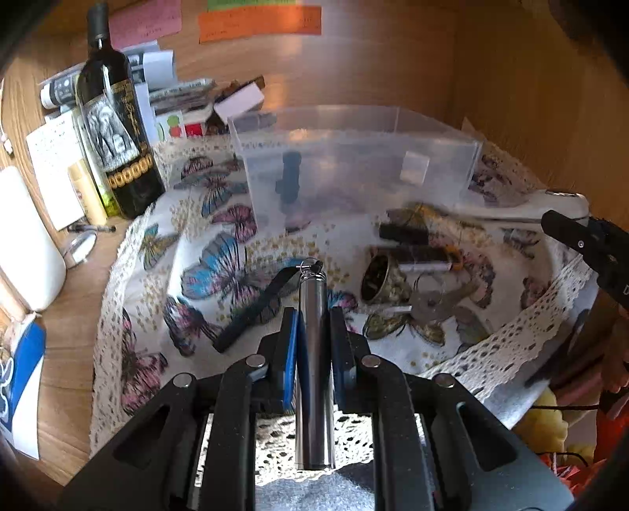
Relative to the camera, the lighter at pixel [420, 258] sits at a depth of 16.5 centimetres.
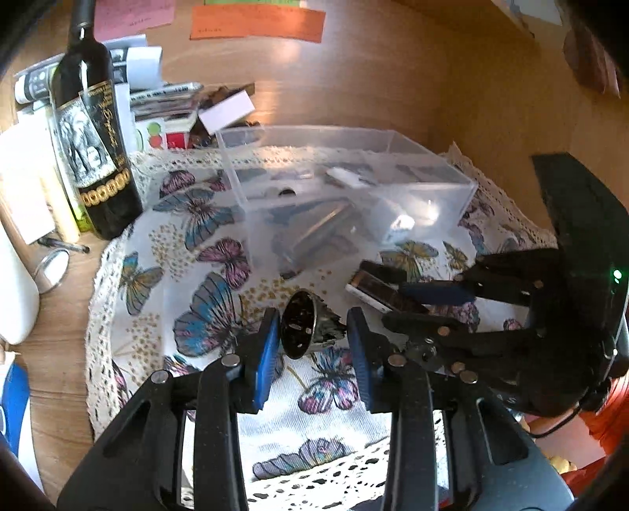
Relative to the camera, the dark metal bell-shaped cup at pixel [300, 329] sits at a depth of 11.8 centimetres.
